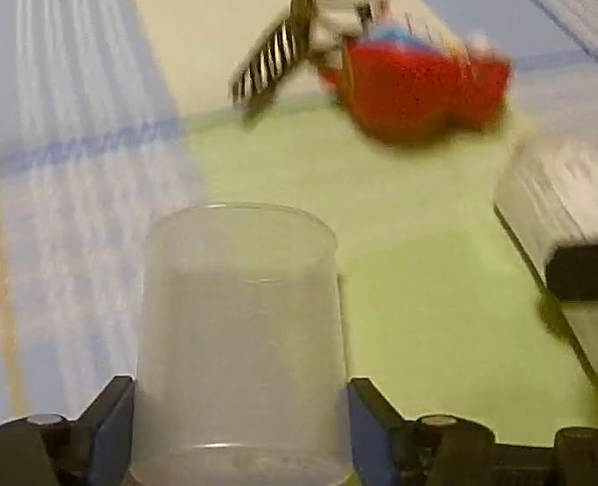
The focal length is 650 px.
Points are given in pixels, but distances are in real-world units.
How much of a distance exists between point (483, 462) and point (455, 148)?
18.4 cm

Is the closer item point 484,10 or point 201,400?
point 201,400

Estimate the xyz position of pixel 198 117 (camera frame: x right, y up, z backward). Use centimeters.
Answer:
(-3.9, 4.9, -25.2)

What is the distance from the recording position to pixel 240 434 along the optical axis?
0.130 meters

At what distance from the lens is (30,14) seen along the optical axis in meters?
0.293

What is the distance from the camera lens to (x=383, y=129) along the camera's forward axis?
0.246 meters

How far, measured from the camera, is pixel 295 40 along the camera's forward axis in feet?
0.885

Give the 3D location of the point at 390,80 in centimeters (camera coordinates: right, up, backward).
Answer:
(3.3, 5.8, -22.8)

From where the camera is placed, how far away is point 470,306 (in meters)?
0.206

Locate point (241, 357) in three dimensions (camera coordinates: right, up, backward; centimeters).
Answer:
(-1.2, -2.5, -14.0)

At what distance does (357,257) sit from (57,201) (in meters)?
0.105

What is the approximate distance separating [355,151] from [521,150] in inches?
2.53

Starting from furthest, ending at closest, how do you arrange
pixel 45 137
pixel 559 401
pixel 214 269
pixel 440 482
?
pixel 45 137 > pixel 559 401 > pixel 214 269 > pixel 440 482

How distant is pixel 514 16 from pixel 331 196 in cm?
18.4

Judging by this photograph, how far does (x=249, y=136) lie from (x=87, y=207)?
69mm

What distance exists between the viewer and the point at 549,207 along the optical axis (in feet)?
0.658

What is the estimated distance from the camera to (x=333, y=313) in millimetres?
156

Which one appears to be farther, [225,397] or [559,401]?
[559,401]

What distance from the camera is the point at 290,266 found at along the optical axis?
6.08 inches

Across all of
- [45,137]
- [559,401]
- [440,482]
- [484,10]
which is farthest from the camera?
[484,10]

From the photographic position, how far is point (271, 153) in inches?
9.58

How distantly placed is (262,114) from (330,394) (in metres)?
0.144

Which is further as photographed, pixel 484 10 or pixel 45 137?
pixel 484 10
